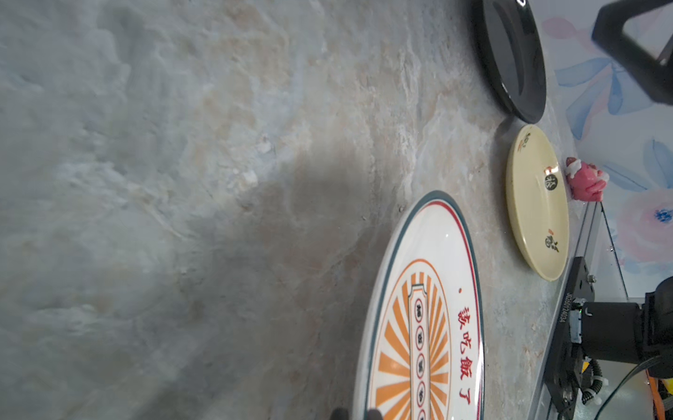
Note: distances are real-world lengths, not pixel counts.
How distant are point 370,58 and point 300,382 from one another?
0.579 ft

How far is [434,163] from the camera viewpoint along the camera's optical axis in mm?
230

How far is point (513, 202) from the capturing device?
0.270 metres

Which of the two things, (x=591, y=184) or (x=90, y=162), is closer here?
(x=90, y=162)

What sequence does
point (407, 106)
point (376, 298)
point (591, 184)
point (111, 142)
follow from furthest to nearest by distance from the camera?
point (591, 184) > point (407, 106) > point (111, 142) > point (376, 298)

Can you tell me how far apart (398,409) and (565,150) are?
47.2 centimetres

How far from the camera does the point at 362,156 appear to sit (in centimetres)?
18.5

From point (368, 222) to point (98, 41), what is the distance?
0.129 meters

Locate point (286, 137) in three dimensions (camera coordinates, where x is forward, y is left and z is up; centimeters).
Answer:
(15.5, 2.3, 3.1)

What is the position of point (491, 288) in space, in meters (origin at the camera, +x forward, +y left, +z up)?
(0.256, -0.134, -0.063)

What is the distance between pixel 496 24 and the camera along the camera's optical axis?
12.36 inches

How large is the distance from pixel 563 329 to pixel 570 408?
3.10 inches

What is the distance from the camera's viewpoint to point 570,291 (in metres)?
0.369

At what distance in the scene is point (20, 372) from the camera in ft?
0.295

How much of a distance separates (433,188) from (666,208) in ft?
1.806

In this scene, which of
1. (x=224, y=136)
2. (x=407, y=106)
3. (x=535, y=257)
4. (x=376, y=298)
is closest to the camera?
(x=376, y=298)

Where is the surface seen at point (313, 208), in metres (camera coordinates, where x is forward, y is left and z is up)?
(0.158, 0.011, 0.000)

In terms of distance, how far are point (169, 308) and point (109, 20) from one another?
0.095 metres

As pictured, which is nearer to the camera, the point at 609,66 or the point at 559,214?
the point at 559,214

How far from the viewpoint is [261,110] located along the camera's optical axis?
0.493 feet

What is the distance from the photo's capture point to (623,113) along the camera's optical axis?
47.2cm

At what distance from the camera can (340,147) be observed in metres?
0.175

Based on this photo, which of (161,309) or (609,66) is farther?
(609,66)
